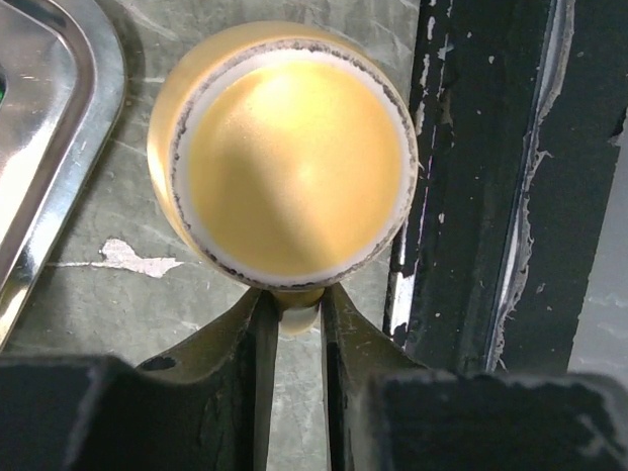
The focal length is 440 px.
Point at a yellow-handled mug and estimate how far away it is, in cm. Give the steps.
Position in the image: (282, 150)
Edges: (198, 253), (365, 56)
Size in pixels = sqrt((365 - 198)^2 + (253 - 56)^2) = 258 px
Real size: about 5.8 cm
Depth = focal length * real size / size in pixels = 440 * 5.8 / 258 = 9.9 cm
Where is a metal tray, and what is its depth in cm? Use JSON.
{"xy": [8, 77], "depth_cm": 16.5}
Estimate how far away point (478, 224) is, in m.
0.225
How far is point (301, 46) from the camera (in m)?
0.091
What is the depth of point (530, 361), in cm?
25.3
